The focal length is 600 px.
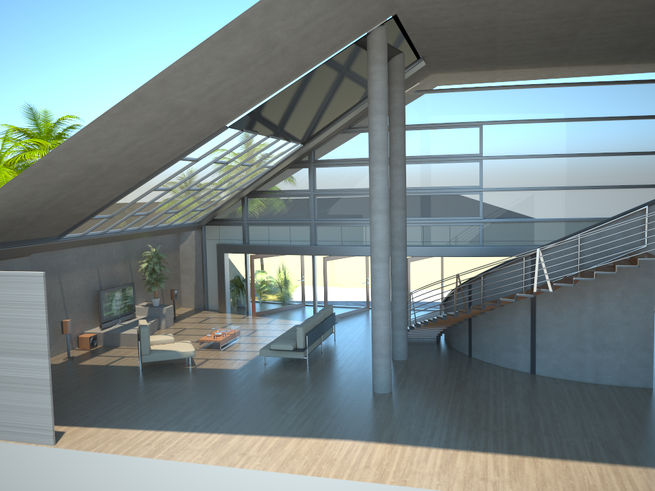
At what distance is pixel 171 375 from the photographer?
42.9ft

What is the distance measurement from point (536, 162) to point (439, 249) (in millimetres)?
3586

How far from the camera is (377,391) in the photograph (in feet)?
38.3

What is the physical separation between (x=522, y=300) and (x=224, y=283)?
10.2 m

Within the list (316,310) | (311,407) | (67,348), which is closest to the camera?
(311,407)

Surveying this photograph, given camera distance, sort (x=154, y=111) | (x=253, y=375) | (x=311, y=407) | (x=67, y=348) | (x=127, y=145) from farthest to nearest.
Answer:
1. (x=67, y=348)
2. (x=253, y=375)
3. (x=311, y=407)
4. (x=127, y=145)
5. (x=154, y=111)

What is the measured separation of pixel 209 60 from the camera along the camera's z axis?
28.8 feet

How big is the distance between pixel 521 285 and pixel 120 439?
8291mm

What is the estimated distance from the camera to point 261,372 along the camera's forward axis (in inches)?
517

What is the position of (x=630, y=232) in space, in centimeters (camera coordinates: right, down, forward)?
(576, -25, 1143)

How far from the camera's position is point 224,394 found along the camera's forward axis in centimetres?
1178

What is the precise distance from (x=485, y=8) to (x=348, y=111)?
560 cm

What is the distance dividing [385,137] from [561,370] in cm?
593

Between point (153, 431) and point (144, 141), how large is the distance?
16.2 ft

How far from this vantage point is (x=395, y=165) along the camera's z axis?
13474 millimetres

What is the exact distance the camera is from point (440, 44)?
13382 mm

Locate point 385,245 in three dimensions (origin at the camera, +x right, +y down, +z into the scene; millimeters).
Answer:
(1098, 6, 11392)

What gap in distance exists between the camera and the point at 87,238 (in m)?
14.1

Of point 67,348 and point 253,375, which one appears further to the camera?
point 67,348

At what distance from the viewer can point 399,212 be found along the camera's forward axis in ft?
44.5

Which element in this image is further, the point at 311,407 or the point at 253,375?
the point at 253,375

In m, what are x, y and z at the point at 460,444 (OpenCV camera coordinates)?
(2.04, 3.05, 9.24)

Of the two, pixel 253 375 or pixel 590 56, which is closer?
pixel 253 375
